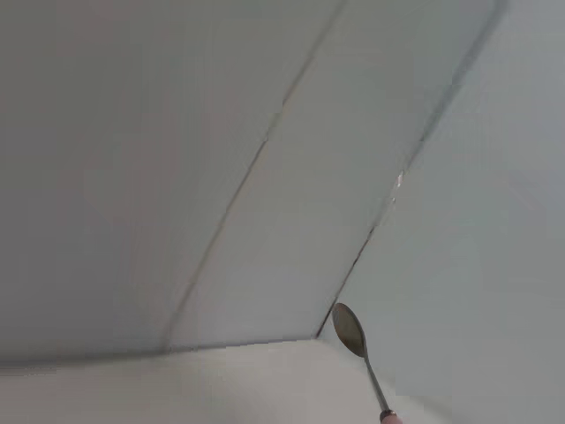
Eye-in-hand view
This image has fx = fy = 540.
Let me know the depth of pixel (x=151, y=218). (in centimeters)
~50.5 cm
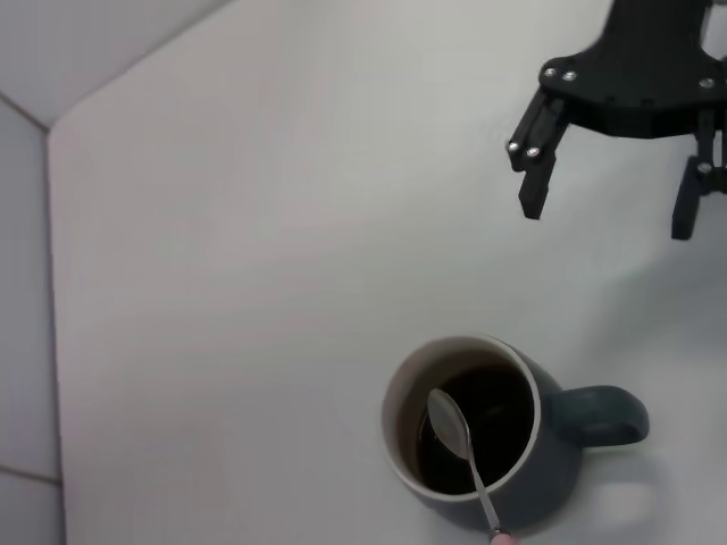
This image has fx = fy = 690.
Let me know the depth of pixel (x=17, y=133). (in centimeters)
~68.8 cm
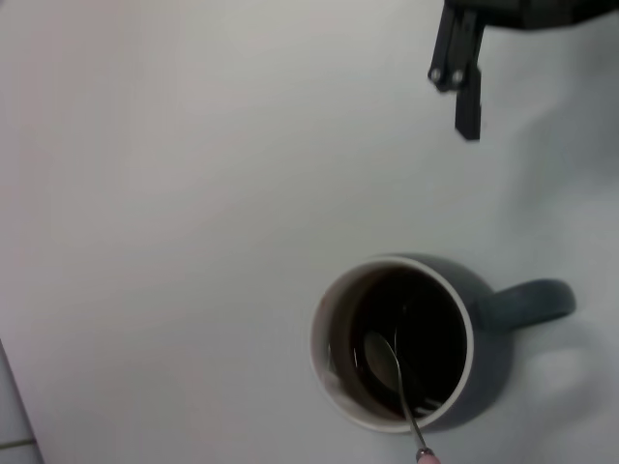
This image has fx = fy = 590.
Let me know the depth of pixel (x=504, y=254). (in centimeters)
~32.9 cm
